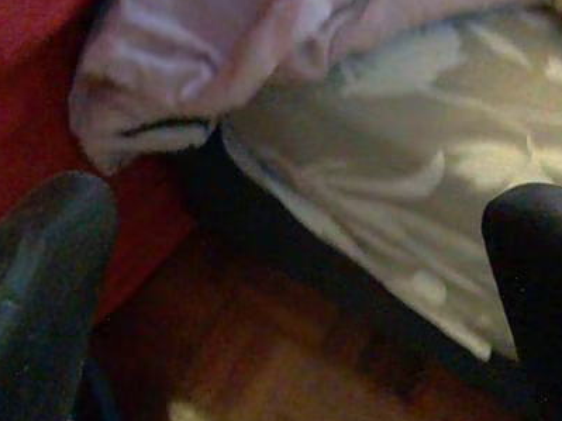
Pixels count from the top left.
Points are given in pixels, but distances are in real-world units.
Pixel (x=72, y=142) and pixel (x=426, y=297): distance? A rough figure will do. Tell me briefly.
The Euclidean distance from pixel (x=72, y=142) to pixel (x=426, y=297) measures 343 mm.
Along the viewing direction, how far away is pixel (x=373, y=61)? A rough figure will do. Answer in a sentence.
The estimated depth of pixel (x=373, y=61) from the camera is 376 mm.
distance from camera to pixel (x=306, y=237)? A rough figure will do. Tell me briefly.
The range from the camera to pixel (x=306, y=237) is 580 mm.
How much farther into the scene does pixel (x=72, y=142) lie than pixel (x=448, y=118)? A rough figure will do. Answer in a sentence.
Along the optical axis, pixel (x=72, y=142) lies beyond pixel (x=448, y=118) by 134 mm.
